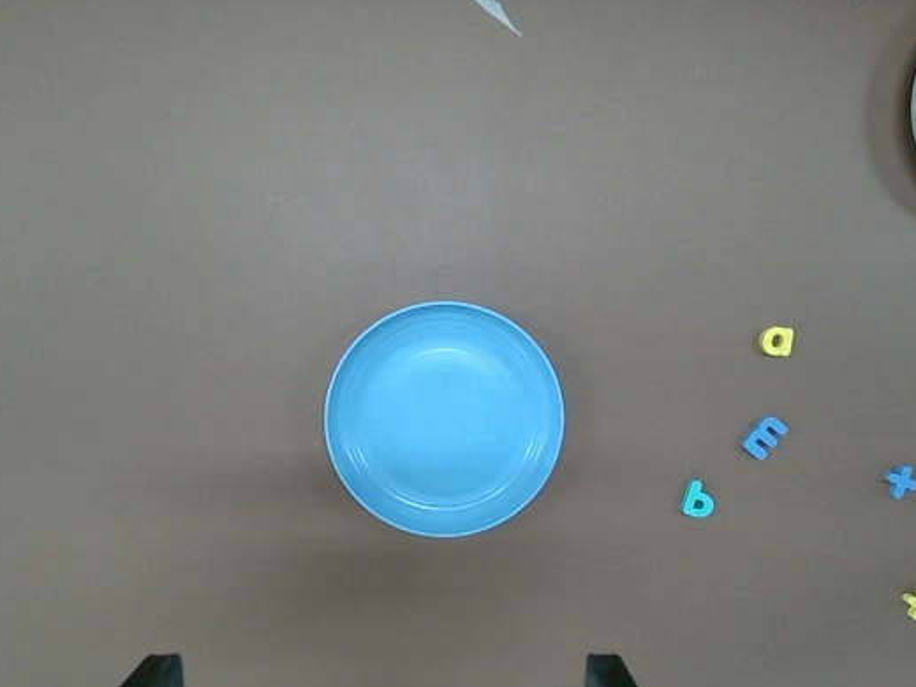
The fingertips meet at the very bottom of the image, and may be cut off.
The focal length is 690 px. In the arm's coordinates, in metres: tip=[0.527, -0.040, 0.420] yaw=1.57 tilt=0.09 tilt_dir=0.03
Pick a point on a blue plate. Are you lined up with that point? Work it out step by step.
Blue plate: at (446, 411)
Where the gripper would land: (416, 397)
Gap right in the picture ≈ 0.025 m
Gap up in the picture ≈ -0.012 m
Picture right, in the arm's axes = (cos(yaw), sin(yaw)) = (cos(1.57), sin(1.57)) = (0.001, 1.000)
Picture up, in the arm's axes = (-sin(yaw), cos(yaw)) = (-1.000, 0.001)
Move = gap right × picture right + gap up × picture up = 0.025 × (0.001, 1.000) + (-0.012) × (-1.000, 0.001) = (0.012, 0.025) m
Goal = tip + move = (0.527, -0.040) + (0.012, 0.025) = (0.539, -0.015) m
Length of the move = √(0.012² + 0.025²) = 0.028 m
Lined up (within 0.02 m)? 0.028 ≥ 0.02, so no
